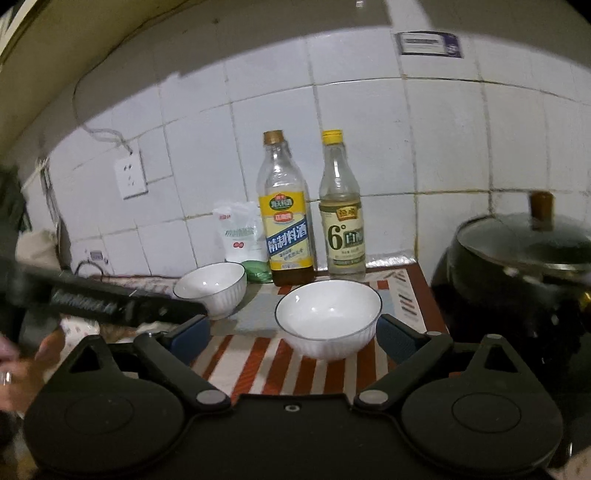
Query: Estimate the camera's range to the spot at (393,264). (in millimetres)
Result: The camera is 484 millimetres from the spot at (393,264).
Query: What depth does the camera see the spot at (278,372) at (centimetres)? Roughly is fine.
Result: Somewhere near 29 centimetres.
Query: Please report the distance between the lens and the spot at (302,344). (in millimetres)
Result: Close to 258 millimetres.
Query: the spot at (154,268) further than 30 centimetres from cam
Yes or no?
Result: Yes.
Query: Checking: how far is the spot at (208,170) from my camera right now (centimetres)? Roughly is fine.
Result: About 50 centimetres.
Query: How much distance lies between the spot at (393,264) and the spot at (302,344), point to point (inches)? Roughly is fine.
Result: Just about 12 inches.
